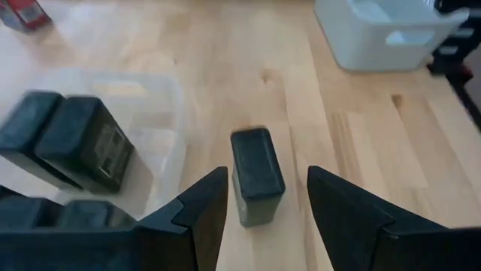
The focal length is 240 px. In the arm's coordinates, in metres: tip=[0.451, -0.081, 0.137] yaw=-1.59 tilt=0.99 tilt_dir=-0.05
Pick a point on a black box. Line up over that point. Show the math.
Black box: pixel (84, 145)
Spot straight below the gripper: (247, 248)
Offset right in the image ≈ -0.127 m
Offset up in the image ≈ 0.054 m
Image right, in the arm's axes = (cos(yaw), sin(yaw)) = (cos(-1.59), sin(-1.59)) = (-0.019, -1.000)
Image up, in the arm's axes = (-sin(yaw), cos(yaw)) = (1.000, -0.019)
Move = offset right × image right + offset up × image up = -0.127 × (-0.019, -1.000) + 0.054 × (1.000, -0.019) = (0.056, 0.126) m
Target = tip + move = (0.451, -0.081) + (0.056, 0.126) = (0.507, 0.045) m
Distance to move = √(0.056² + 0.126²) = 0.138 m
Lined up to begin with (within 0.02 m)? 0.138 ≥ 0.02, so no
